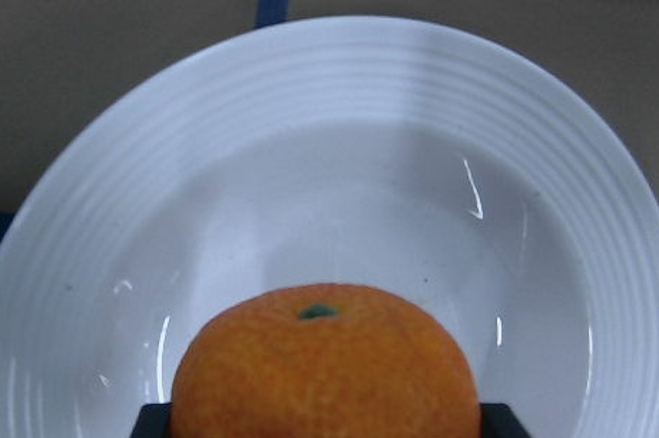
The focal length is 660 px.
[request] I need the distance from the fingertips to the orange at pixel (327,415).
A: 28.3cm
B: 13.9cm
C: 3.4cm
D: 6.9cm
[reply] C
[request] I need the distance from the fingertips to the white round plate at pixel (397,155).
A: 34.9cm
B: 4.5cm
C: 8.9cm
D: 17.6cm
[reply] C
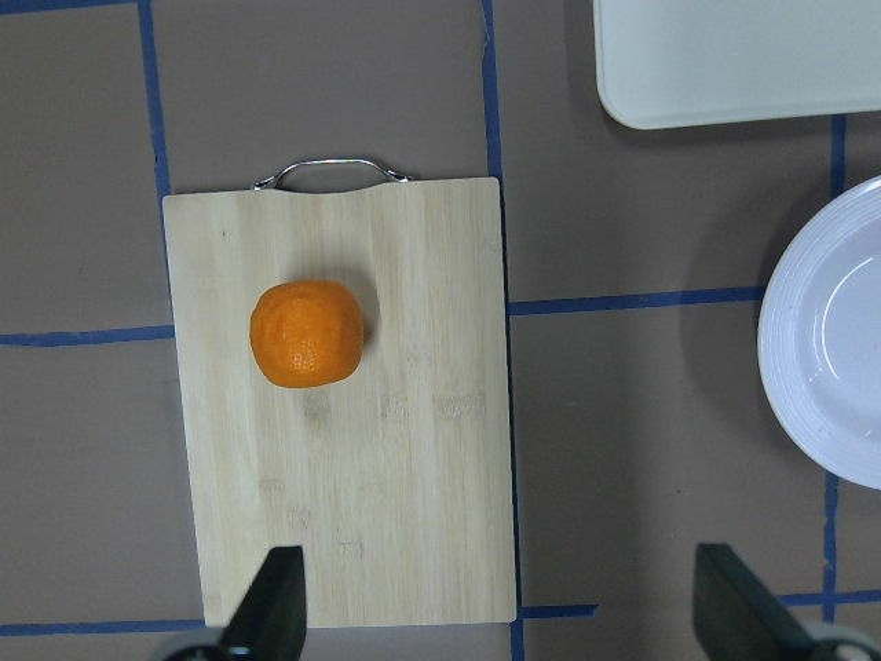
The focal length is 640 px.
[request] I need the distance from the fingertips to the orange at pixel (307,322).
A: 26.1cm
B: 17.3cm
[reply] A
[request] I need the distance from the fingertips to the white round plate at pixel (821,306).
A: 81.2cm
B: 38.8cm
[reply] B
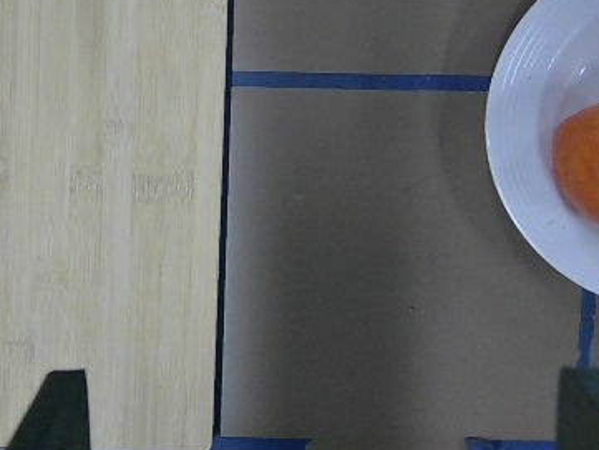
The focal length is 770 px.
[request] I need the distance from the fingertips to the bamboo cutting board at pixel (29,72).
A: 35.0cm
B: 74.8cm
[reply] A
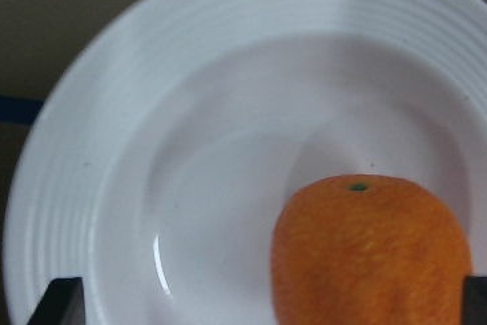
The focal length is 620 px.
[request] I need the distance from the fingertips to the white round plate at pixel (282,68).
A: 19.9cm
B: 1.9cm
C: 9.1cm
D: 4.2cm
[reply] C
